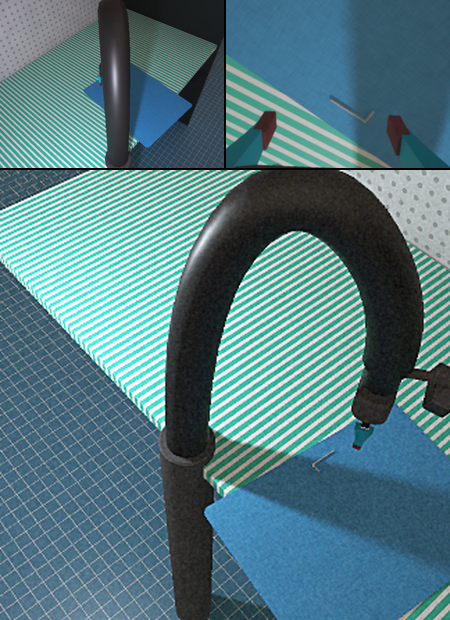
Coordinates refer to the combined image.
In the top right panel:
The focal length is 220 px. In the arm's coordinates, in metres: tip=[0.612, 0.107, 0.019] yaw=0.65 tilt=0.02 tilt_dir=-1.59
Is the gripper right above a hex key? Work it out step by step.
Hex key: pixel (352, 112)
Where the gripper would land: (334, 72)
Offset right in the picture: about 0.020 m
Offset up in the picture: about -0.043 m
Picture right, in the arm's axes = (cos(yaw), sin(yaw)) = (cos(0.65), sin(0.65)) = (0.796, 0.605)
Picture up, in the arm's axes = (-sin(yaw), cos(yaw)) = (-0.605, 0.796)
Move = offset right * picture right + offset up * picture up = 0.020 * (0.796, 0.605) + (-0.043) * (-0.605, 0.796) = (0.042, -0.022) m
Target = tip + move = (0.612, 0.107) + (0.042, -0.022) = (0.654, 0.085) m
Length of the move = sqrt(0.042^2 + (-0.022)^2) = 0.047 m
Lined up (within 0.02 m)? 0.047 >= 0.02, so no
